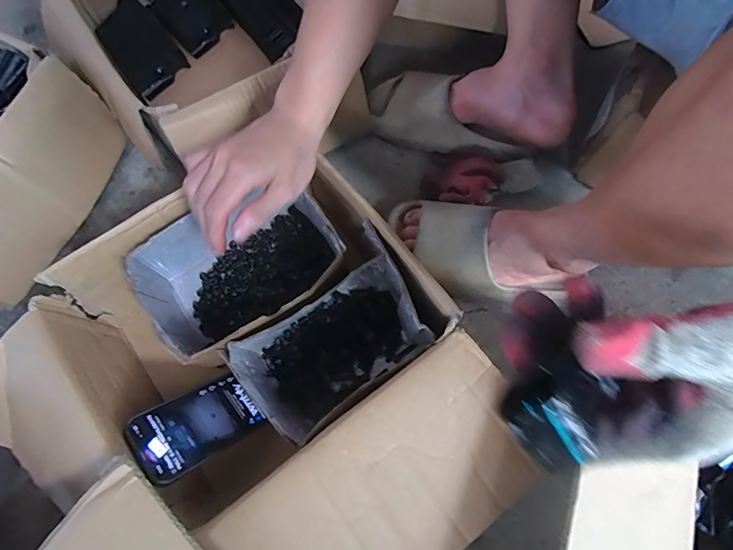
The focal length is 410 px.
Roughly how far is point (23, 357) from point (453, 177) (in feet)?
1.690

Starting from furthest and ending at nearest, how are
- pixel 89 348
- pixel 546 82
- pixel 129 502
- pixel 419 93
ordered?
pixel 419 93, pixel 546 82, pixel 89 348, pixel 129 502

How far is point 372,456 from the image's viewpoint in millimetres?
342

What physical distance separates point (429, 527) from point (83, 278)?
423 mm

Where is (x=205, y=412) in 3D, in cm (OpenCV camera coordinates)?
(-16.8, 14.3, 42.8)

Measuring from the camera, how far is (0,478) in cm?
47.3

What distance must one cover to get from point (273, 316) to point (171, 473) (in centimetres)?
16.8

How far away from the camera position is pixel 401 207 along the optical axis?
53.6cm

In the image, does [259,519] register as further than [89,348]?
No

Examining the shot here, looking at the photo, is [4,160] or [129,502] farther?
[4,160]

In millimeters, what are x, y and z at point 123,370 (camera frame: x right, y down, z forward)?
(-268, 106, 454)

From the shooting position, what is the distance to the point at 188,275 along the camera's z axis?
1.742ft

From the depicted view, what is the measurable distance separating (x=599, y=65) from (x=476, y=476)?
0.671 m

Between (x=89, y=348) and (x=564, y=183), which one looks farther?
(x=564, y=183)

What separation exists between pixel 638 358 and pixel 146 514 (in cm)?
34.3

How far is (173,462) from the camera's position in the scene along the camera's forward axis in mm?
378

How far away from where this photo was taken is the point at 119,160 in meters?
0.611

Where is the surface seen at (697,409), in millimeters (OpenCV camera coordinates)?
(150, 61, 186)

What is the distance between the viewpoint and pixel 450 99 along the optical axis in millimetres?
533

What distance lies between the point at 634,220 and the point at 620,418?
0.132 metres

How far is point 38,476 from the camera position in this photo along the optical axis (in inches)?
15.80

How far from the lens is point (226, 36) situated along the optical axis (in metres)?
0.639

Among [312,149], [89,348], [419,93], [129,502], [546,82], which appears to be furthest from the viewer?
[419,93]
